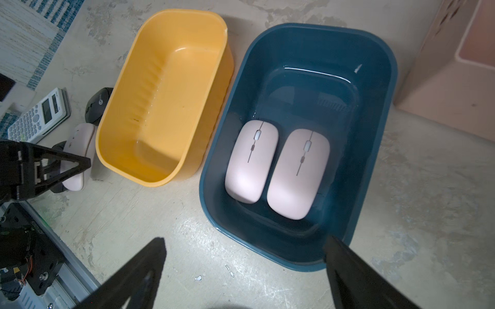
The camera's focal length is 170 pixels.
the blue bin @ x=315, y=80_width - 16.6 cm
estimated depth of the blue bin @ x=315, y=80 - 25.5 cm
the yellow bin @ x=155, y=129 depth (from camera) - 31.7 cm
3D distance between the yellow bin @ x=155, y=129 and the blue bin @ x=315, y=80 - 27.9 cm
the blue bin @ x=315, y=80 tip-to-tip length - 24.4 cm
